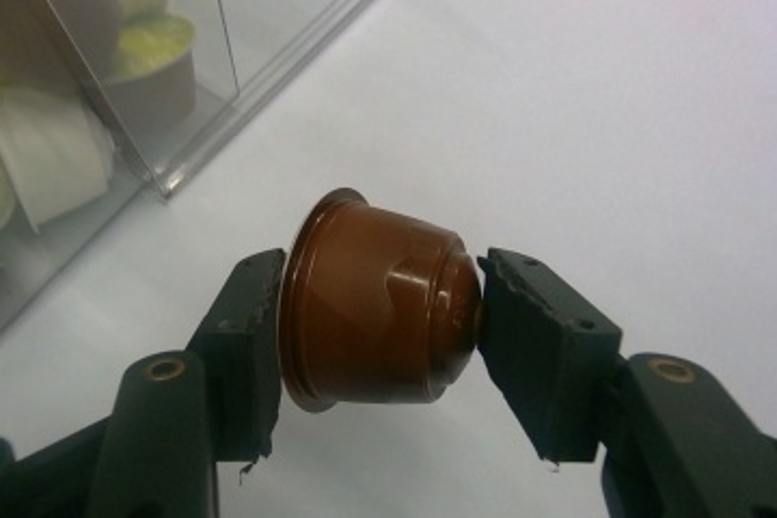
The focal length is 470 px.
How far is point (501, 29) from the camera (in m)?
0.24
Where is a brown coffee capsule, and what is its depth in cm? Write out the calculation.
Position in the image: (378, 314)
Opposite edges: (379, 210), (379, 402)
Apparent size = 402 - 210 = 192 px
Real size ~ 3.9 cm
Depth = focal length * real size / apparent size = 470 * 3.9 / 192 = 9.5 cm
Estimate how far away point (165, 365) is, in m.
0.07
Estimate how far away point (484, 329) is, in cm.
9.6
